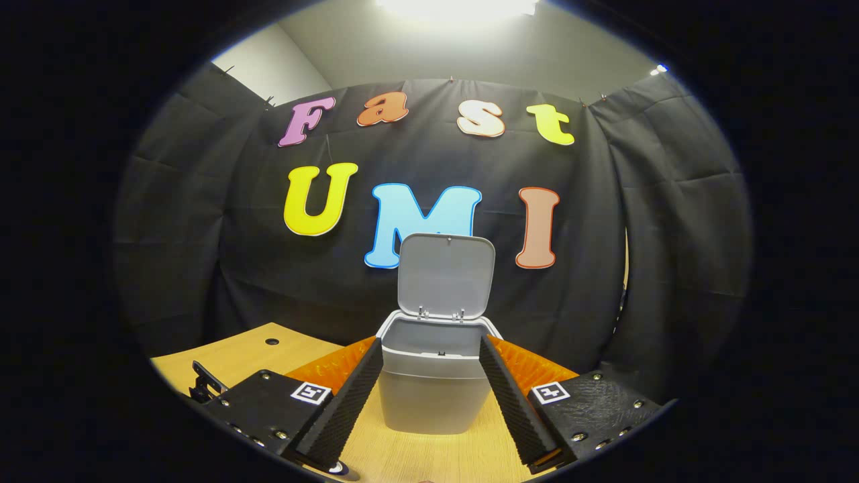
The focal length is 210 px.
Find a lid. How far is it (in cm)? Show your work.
Position in the image: (445, 260)
Edges: (398, 272), (491, 280)
Span in pixels = sqrt((491 - 398)^2 + (280 - 272)^2) = 93 px
Physical span ≈ 19.3 cm
Depth = focal length * physical span / span in pixels = 210 * 19.3 / 93 = 43.6 cm
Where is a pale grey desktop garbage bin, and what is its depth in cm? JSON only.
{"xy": [433, 384], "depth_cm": 23.6}
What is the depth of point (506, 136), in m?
0.65
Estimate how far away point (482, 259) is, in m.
0.41
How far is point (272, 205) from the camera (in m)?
0.66
